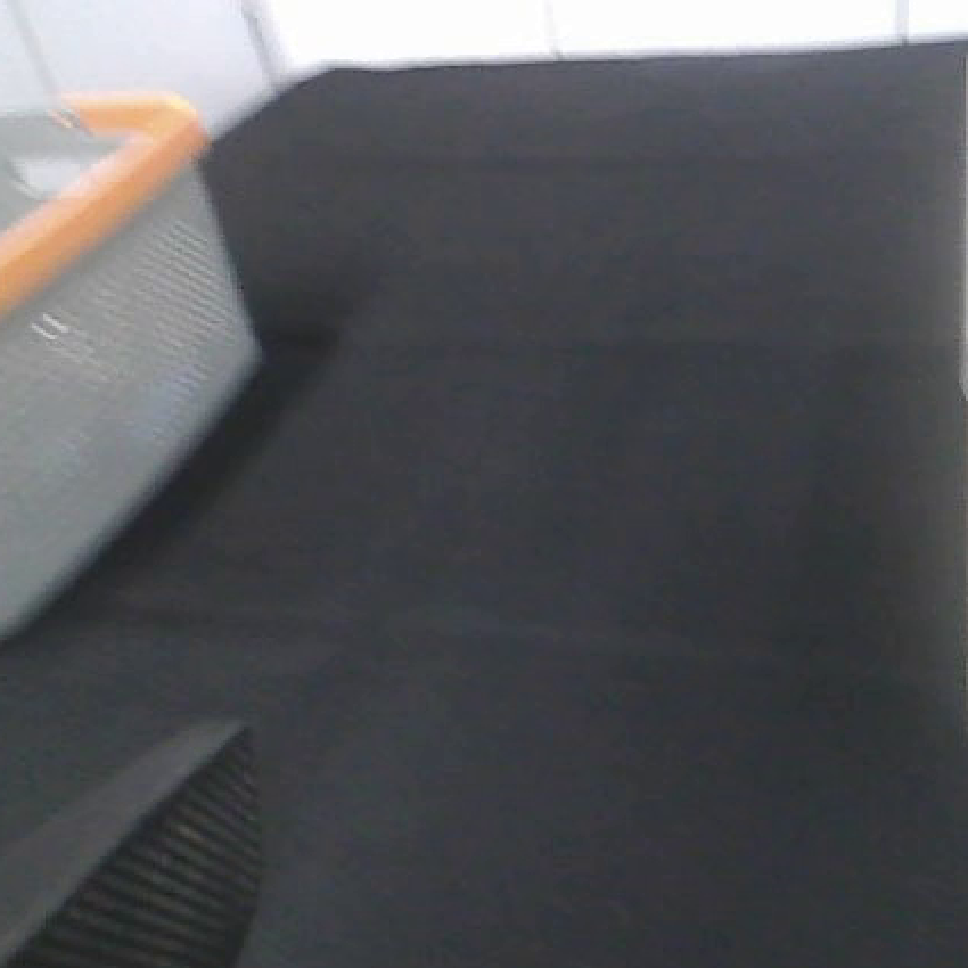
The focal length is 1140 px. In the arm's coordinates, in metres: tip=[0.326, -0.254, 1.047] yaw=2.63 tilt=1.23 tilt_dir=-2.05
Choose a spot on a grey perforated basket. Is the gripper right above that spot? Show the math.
Grey perforated basket: pixel (42, 431)
Going straight down, the gripper lands: below the picture
Gap right in the picture ≈ -0.248 m
Gap up in the picture ≈ 0.308 m
Picture right, in the arm's axes = (cos(yaw), sin(yaw)) = (cos(2.63), sin(2.63)) = (-0.872, 0.490)
Picture up, in the arm's axes = (-sin(yaw), cos(yaw)) = (-0.490, -0.872)
Move = gap right * picture right + gap up * picture up = -0.248 * (-0.872, 0.490) + 0.308 * (-0.490, -0.872) = (0.065, -0.390) m
Goal = tip + move = (0.326, -0.254) + (0.065, -0.390) = (0.391, -0.644) m
Distance to move = sqrt(0.065^2 + (-0.390)^2) = 0.395 m
Lined up (within 0.02 m)? 0.395 >= 0.02, so no
